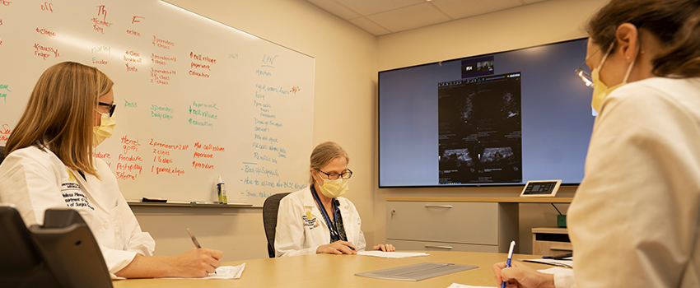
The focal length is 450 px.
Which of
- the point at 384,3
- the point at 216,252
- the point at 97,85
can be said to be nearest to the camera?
the point at 216,252

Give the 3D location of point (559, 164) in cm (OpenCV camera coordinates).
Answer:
(163, 16, 353)

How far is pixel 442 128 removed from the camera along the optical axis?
4109 millimetres

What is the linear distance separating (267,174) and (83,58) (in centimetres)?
146

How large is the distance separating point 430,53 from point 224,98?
2161 mm

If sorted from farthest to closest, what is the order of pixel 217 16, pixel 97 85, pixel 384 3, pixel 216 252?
pixel 384 3 > pixel 217 16 > pixel 97 85 > pixel 216 252

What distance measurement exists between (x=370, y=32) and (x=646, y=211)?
14.2 feet

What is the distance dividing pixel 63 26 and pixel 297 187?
1975 mm

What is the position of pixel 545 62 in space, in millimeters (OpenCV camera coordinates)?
(1564, -655, 3635)

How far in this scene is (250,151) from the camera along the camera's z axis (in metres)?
3.32

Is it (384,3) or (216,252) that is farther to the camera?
(384,3)

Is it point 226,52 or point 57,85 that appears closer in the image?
point 57,85

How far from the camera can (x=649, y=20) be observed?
0.69 m

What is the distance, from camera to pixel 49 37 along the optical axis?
90.8 inches

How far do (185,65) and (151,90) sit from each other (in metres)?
0.30

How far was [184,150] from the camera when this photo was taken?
2896 millimetres

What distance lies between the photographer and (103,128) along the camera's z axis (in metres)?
1.73

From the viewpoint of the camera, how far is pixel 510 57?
150 inches

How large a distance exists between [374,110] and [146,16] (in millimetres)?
2505

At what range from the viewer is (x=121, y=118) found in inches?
101

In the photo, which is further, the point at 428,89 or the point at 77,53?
the point at 428,89

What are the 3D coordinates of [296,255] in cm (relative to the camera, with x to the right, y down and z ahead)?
(-24, 51, 207)

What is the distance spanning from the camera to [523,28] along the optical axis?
3.95 metres
